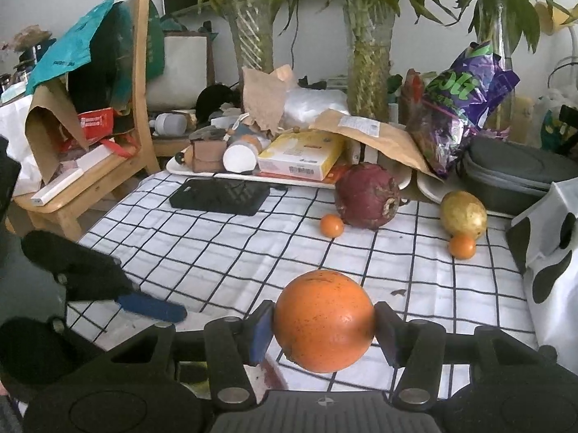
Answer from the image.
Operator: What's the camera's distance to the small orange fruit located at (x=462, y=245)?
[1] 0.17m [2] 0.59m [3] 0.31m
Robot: [3] 0.31m
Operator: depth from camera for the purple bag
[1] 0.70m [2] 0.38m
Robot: [2] 0.38m
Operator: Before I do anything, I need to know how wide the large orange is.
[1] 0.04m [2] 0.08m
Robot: [1] 0.04m
